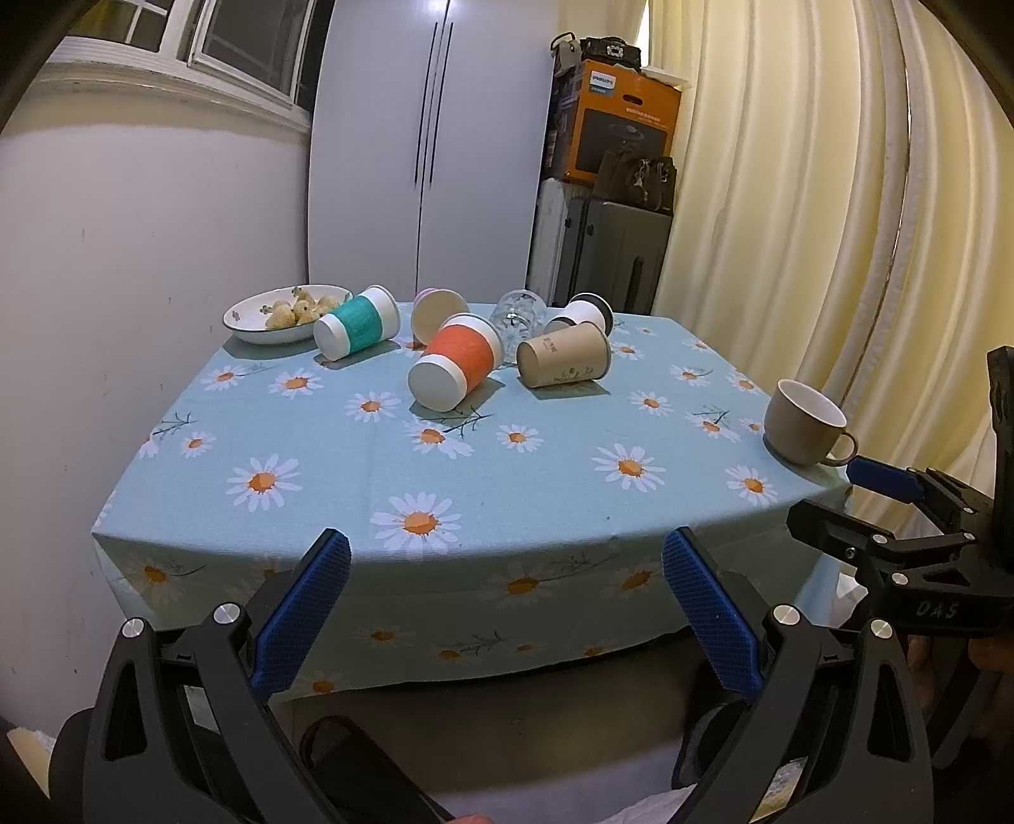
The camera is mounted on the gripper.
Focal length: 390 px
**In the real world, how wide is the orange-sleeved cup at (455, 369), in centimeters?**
6.2 cm

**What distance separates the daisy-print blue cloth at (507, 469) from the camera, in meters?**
0.311 m

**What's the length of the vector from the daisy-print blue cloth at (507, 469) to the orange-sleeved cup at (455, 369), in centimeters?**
10.1 cm

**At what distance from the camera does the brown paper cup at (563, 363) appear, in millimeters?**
403 mm

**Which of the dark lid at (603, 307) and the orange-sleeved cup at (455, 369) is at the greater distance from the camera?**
The dark lid

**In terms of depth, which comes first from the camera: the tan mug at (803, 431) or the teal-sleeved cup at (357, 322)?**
The tan mug

